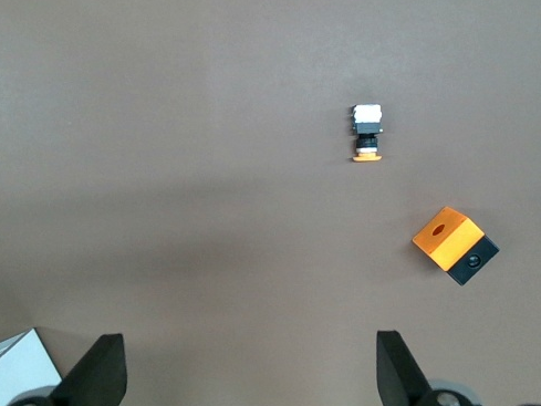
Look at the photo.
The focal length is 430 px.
- How far away does the orange block sit from the point where this was shot? Tell me briefly.
- Depth: 0.555 meters.
- How far back from the lens is the point at [328, 367]? Tell me briefly.
- It's about 0.677 meters away.
- How far apart, point to point, are the point at [111, 59] and the point at [151, 135]? Tell me briefly.
- The distance is about 0.115 meters.
